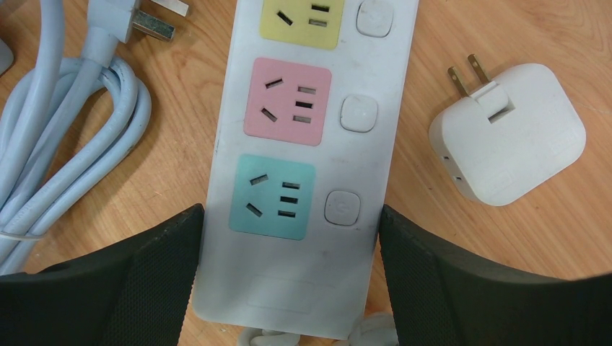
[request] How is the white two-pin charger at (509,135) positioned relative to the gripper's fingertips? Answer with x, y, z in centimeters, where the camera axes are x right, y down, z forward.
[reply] 10.7, -3.7, 0.3
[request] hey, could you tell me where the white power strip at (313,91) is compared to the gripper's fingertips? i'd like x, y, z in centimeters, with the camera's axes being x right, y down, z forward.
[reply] 1.0, -5.3, -1.6
